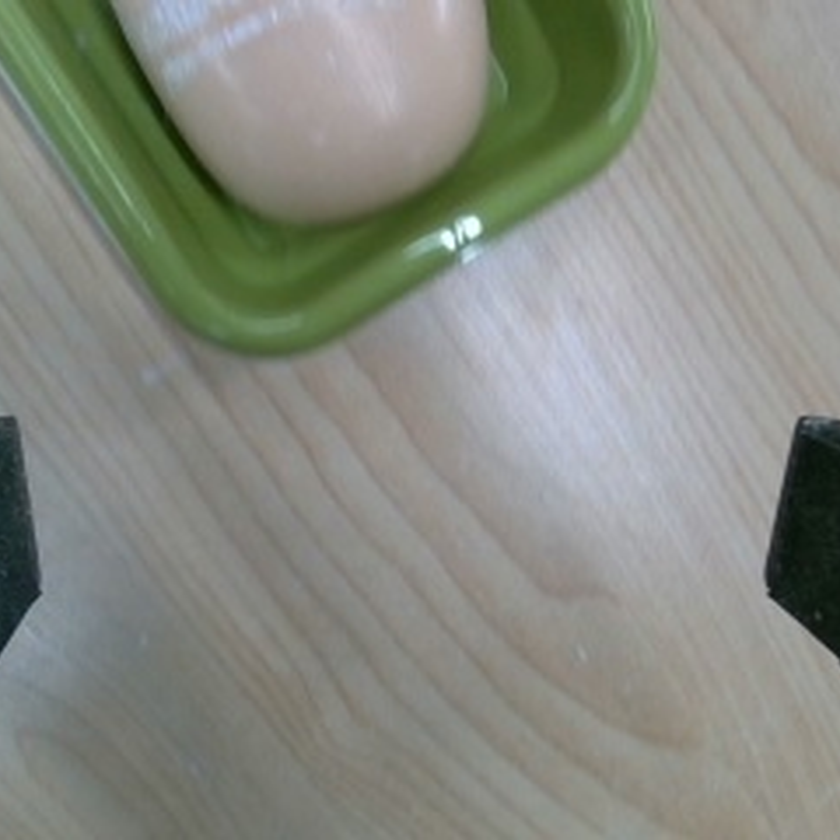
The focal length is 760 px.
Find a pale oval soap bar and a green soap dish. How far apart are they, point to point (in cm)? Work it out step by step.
Pale oval soap bar: pixel (320, 92), depth ≈ 11.7 cm
Green soap dish: pixel (264, 285), depth ≈ 12.9 cm
Difference across the image ≈ 3.0 cm
Depth difference = 12.9 - 11.7 = 1.2 cm
Distance = √(difference across the image² + depth difference²) = √(3.0² + 1.2²) = 3.2 cm
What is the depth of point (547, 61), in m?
0.137
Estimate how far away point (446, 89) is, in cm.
12.2
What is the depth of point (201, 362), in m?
0.159
